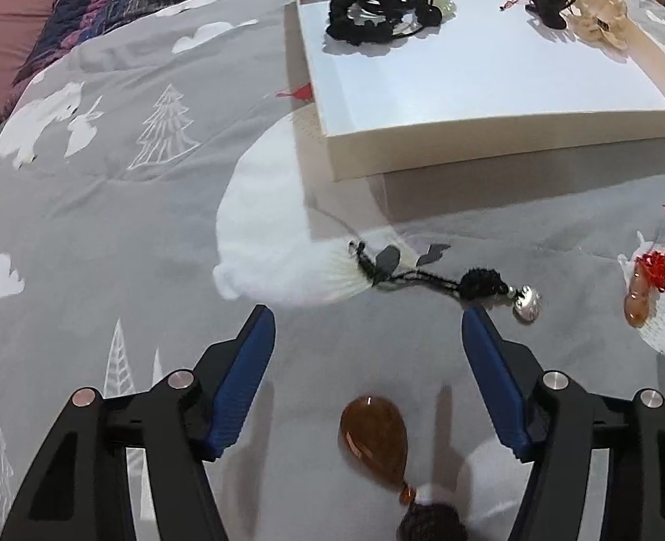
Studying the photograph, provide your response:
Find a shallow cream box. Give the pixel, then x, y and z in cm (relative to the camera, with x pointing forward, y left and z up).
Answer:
[511, 139], at (15.9, -9.2, 6.6)

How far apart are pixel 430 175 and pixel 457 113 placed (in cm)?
5.3

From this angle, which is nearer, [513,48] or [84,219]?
[84,219]

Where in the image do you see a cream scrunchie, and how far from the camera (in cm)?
(599, 16), 20.5 cm

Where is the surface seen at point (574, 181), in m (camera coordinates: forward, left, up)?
(0.164, -0.137, 0.047)

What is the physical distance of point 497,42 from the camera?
8.46 inches

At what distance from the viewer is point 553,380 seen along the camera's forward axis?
7.1 cm

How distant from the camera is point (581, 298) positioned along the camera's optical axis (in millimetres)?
140

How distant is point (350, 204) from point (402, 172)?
0.106 ft

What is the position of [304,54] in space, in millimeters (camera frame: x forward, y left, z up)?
(220, 23, 151)

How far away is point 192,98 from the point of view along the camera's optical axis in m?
0.215

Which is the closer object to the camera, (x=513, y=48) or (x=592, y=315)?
(x=592, y=315)

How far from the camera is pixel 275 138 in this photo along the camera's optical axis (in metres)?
0.191

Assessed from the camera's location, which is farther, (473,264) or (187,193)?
(187,193)

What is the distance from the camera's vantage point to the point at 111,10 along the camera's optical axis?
827 millimetres

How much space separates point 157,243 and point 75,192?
0.315ft

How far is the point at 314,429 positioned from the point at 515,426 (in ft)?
0.290

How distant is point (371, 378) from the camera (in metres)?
0.140

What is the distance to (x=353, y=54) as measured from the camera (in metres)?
0.215
